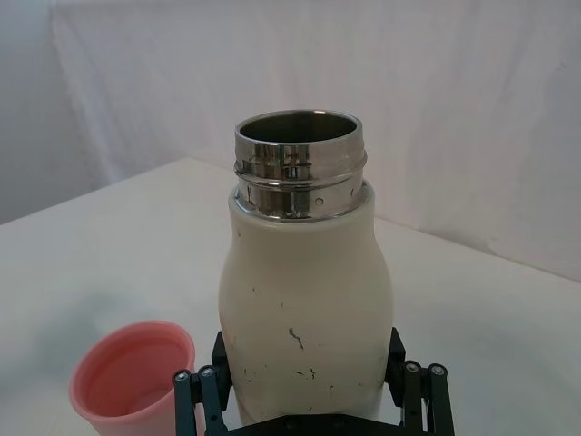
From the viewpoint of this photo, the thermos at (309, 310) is 11cm away.
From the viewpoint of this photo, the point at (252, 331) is 12cm away.
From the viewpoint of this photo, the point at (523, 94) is 33cm away.
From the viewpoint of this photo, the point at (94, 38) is 73cm away.
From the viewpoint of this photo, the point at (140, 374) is 24cm away.
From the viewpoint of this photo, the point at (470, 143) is 38cm away.
